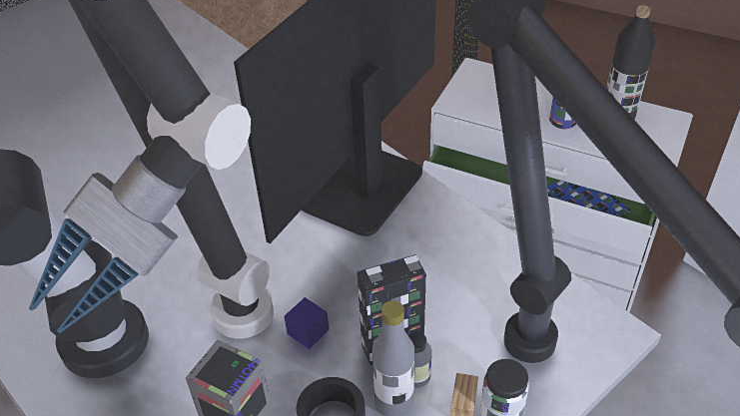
Camera distance of the cube @ (307,322) (meters)? Tell me briefly.
Answer:
I'd say 1.30 m.
What's the depth of the spot at (468,386) in this frame (meters)? Tell me briefly.
Answer:
Roughly 1.22 m from the viewpoint.
Please tell me the depth of the bottle @ (393,364) as seen from the camera. (Unit: meters) Tell me briefly.
Answer:
About 1.13 m from the camera.
how far the box @ (235,408) from the bottle @ (393,364)
(Unit: meters) Tell me briefly.
Answer:
About 0.23 m, straight-line.
How far away does the box @ (235,408) sit from the point where this was shot (meters)? Tell me briefly.
Answer:
1.02 m or so.
From where the camera sits, does the spot at (251,229) lie nearer than the spot at (230,26)? Yes or no?
Answer:
yes
distance camera the spot at (333,199)
(Unit: meters) Tell me briefly.
Answer:
Approximately 1.55 m.
For this image, determine the depth of the spot at (90,385). (Unit: meters) Tell me briefly.
Answer:
It's about 1.29 m away.
